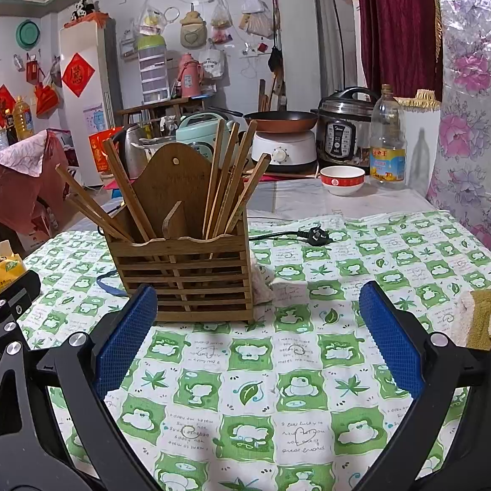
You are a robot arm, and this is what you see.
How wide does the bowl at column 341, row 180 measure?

10.9 centimeters

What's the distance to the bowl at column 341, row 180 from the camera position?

61.2 centimeters

